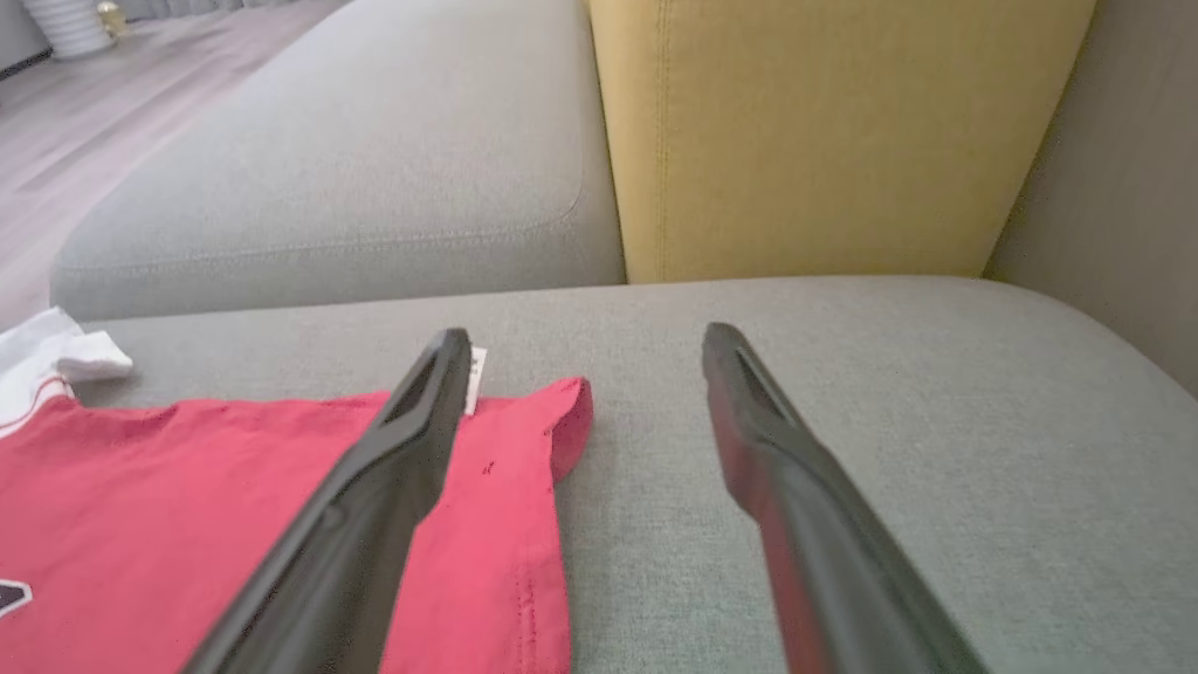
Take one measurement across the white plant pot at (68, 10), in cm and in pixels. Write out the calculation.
True size ~ 26.7 cm
Edges: (39, 24), (93, 0)
Apparent size = sqrt((93 - 39)**2 + (24 - 0)**2) = 59 px
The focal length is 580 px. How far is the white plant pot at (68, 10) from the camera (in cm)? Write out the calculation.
Depth = focal length * true size / apparent size = 580 * 26.7 / 59 = 262.5 cm
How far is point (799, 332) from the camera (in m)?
0.326
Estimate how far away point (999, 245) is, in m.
0.478
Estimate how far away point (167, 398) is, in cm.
31.1
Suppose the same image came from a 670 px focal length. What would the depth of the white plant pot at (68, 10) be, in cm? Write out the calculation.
Depth = focal length * true size / apparent size = 670 * 26.7 / 59 = 303.2 cm
